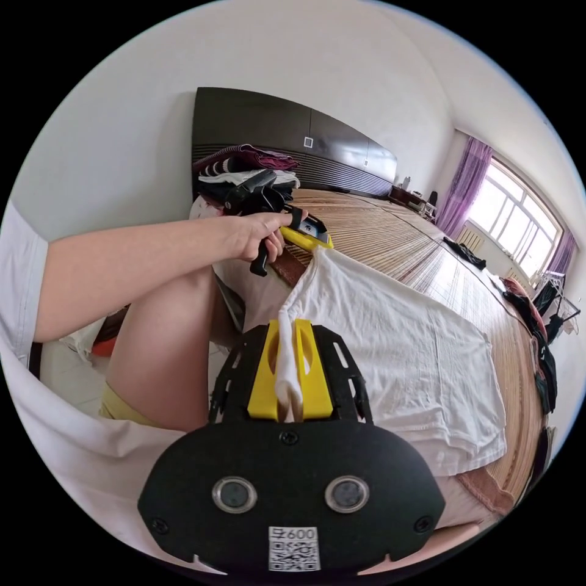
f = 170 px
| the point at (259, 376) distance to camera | 0.072 m |
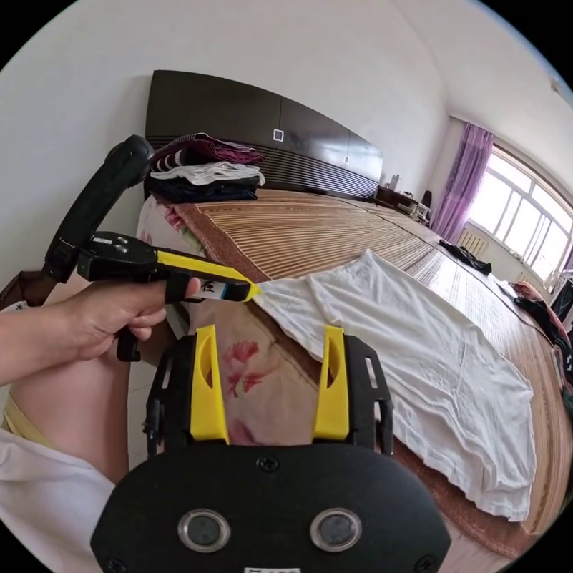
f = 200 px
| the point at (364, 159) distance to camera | 1.780 m |
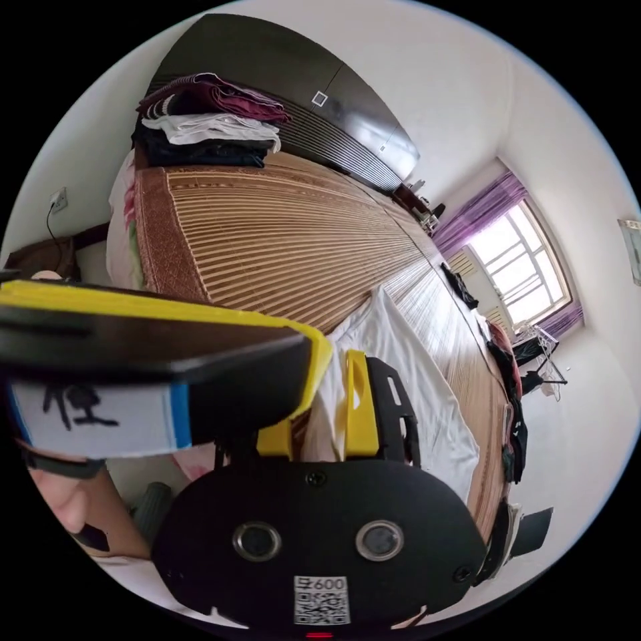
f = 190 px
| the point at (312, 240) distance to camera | 0.359 m |
